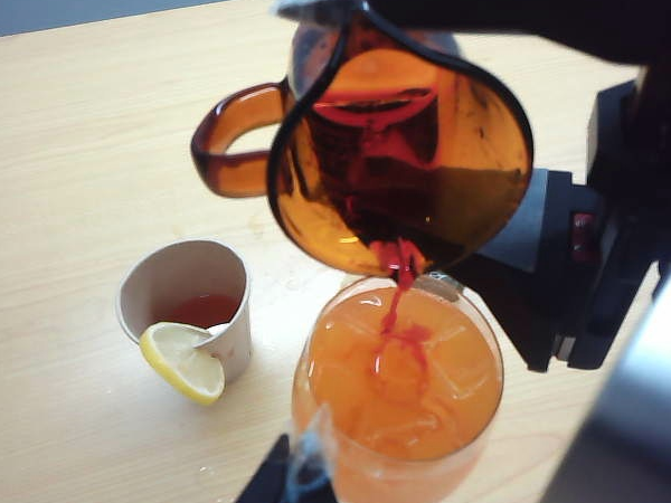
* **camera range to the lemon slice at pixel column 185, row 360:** 269 millimetres
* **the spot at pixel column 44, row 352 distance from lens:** 374 millimetres
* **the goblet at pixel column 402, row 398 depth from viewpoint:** 162 millimetres
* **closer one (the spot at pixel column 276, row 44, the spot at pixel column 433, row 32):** The spot at pixel column 433, row 32
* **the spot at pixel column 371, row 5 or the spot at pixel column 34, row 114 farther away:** The spot at pixel column 34, row 114
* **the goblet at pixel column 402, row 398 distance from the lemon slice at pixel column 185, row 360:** 147 millimetres
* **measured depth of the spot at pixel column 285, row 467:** 86 millimetres
